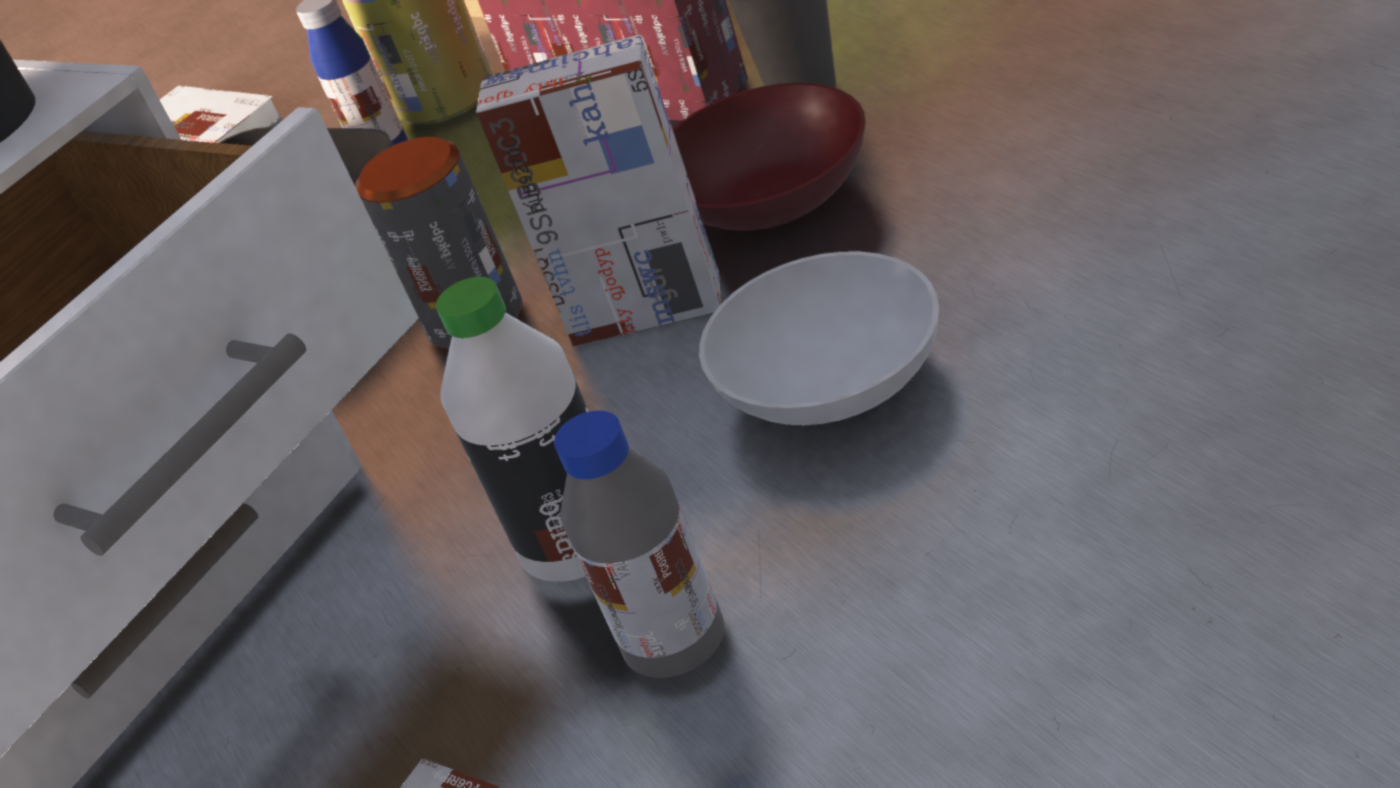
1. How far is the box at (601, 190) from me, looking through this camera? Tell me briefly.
Roughly 0.902 metres.
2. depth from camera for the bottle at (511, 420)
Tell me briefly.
0.747 metres from the camera.
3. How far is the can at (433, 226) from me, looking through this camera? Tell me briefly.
The can at (433, 226) sits about 0.941 metres away.
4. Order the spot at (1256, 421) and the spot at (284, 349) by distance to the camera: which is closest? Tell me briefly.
The nearer one is the spot at (284, 349).
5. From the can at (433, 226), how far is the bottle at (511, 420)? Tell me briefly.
Around 0.235 metres, point to point.
